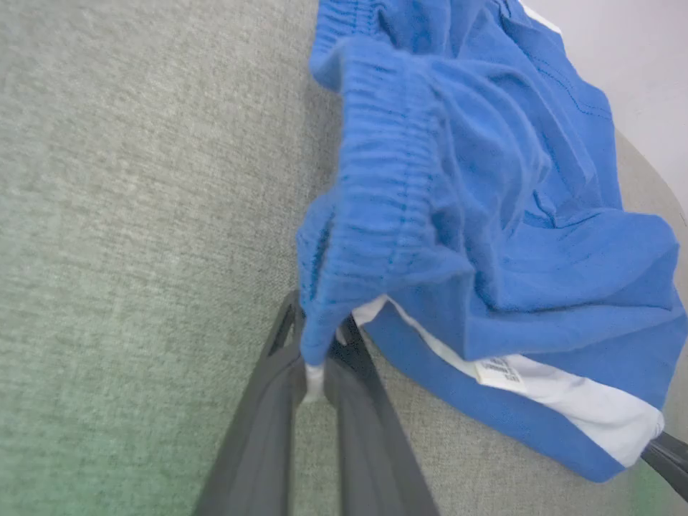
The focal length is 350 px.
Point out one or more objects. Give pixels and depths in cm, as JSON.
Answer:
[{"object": "waistband", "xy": [373, 216], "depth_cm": 6.2}]

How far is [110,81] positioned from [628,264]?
8.31 inches

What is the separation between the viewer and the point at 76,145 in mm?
86

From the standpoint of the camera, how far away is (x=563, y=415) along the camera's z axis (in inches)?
6.28

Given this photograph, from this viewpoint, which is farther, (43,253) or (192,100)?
(192,100)

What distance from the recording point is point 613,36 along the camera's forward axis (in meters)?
0.450

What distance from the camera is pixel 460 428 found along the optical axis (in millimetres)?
142

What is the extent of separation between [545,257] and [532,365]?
0.047 meters

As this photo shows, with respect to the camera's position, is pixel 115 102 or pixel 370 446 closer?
pixel 370 446

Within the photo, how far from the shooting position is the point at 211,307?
98 mm

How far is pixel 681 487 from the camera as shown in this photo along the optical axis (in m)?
0.197

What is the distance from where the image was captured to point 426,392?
135 millimetres

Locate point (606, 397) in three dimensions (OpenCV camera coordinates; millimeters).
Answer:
(122, 65, 166)

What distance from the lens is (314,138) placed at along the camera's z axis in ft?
0.412

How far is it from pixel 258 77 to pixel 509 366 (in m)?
0.141

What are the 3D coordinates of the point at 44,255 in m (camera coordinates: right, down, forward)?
(-0.071, -0.001, 0.079)

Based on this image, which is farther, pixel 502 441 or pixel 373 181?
pixel 502 441

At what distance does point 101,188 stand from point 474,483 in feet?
0.552
